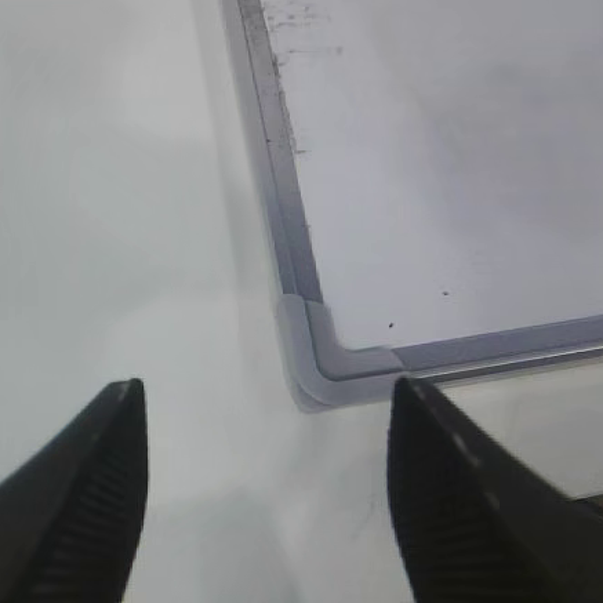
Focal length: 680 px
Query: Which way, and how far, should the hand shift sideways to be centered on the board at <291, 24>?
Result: Right by 1.2cm.
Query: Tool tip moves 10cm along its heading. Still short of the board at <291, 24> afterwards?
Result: Yep.
